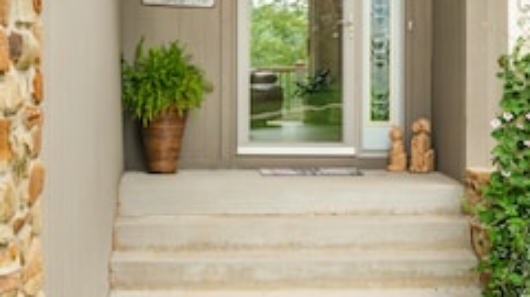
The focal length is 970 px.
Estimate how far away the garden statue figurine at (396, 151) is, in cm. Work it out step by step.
Opposite edges: (397, 126), (397, 172)
Actual span ≈ 32.7 cm
Apparent span = 172 - 126 = 46 px
Distance = focal length × actual span / apparent span = 970 × 32.7 / 46 = 689.5 cm
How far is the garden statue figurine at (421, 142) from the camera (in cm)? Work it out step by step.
Opposite edges: (421, 117), (421, 173)
Actual span ≈ 39.3 cm
Apparent span = 173 - 117 = 56 px
Distance = focal length × actual span / apparent span = 970 × 39.3 / 56 = 680.7 cm
